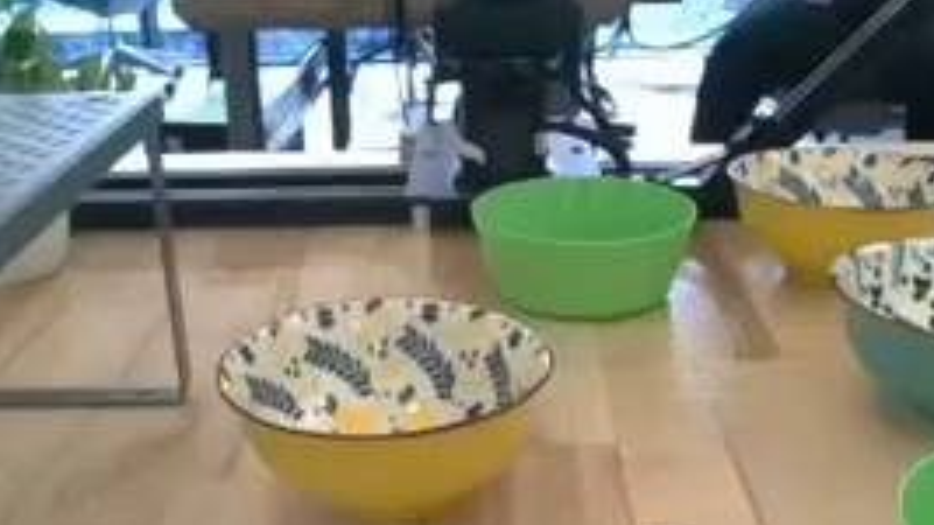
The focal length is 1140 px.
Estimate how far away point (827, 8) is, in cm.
244.9
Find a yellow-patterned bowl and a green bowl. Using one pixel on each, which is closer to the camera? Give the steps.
Yellow-patterned bowl: at (379, 390), depth ~ 46.4 cm
Green bowl: at (564, 267), depth ~ 56.4 cm
Depths: 46.4 < 56.4
Closer to the camera: yellow-patterned bowl
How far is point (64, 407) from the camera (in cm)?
50.8
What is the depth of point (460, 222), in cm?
72.7
